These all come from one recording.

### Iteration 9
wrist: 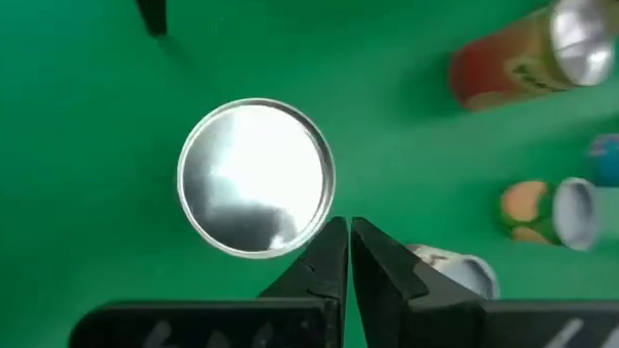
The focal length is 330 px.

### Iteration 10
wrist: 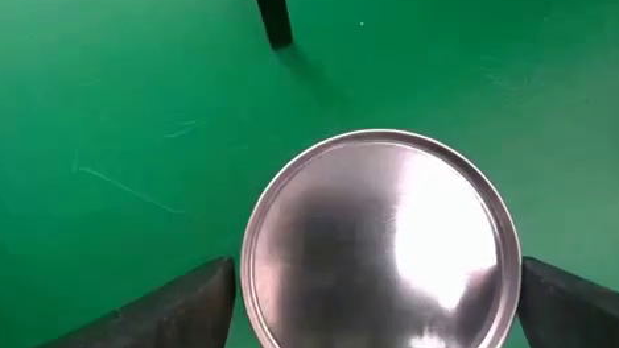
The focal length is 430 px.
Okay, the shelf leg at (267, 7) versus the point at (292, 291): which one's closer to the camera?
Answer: point at (292, 291)
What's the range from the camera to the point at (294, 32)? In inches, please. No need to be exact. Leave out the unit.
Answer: 8
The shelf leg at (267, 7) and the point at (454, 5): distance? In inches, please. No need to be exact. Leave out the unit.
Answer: 4
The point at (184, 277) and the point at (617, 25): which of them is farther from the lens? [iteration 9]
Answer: point at (617, 25)
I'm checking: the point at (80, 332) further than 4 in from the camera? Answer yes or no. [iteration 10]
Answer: No
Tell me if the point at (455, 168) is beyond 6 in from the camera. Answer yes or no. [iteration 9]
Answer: Yes
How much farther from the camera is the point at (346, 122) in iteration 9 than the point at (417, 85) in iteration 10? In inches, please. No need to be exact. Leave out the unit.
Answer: 2
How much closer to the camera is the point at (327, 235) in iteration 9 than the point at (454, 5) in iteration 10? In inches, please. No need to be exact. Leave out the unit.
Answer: 5
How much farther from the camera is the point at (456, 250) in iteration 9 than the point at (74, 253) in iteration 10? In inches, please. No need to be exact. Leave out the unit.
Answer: 4
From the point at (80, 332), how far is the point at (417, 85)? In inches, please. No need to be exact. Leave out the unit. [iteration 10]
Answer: 7
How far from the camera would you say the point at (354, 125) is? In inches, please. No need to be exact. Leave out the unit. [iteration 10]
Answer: 8
